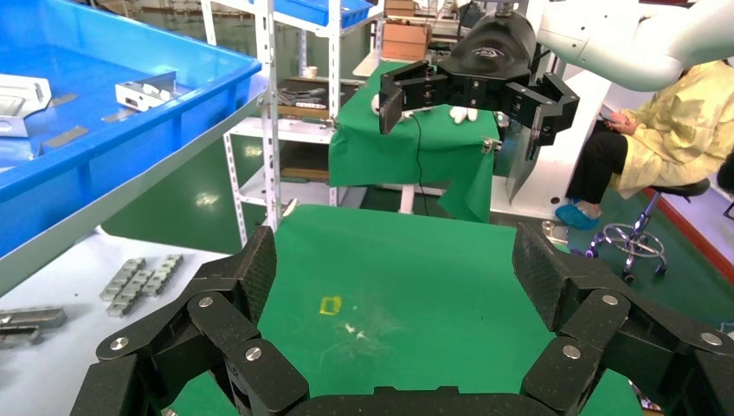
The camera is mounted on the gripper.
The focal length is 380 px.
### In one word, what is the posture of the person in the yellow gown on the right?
Seated

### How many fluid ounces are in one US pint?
16 fluid ounces

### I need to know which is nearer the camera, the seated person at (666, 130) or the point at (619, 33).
point at (619, 33)

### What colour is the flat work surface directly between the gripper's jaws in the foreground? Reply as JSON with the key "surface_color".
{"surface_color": "green"}

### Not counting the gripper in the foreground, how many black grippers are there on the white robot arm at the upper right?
Just one

